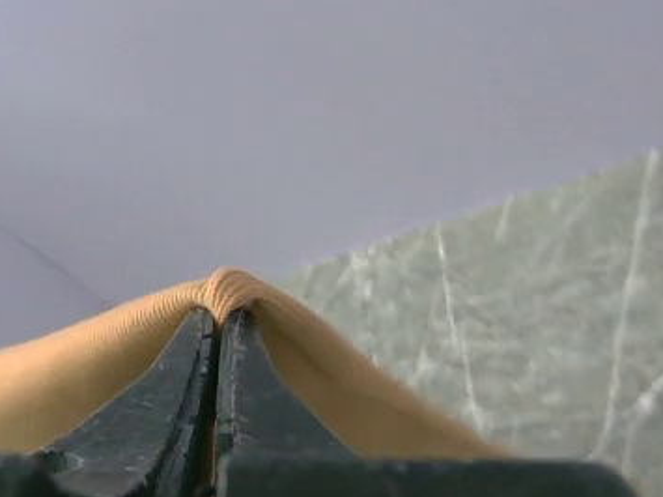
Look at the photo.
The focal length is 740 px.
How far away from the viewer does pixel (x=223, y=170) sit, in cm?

87.9cm

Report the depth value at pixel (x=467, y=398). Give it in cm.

72.5cm

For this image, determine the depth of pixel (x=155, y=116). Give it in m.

0.821m

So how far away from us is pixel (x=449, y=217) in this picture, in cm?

88.4cm

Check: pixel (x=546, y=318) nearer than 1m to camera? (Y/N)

Y

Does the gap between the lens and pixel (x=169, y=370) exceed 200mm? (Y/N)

N

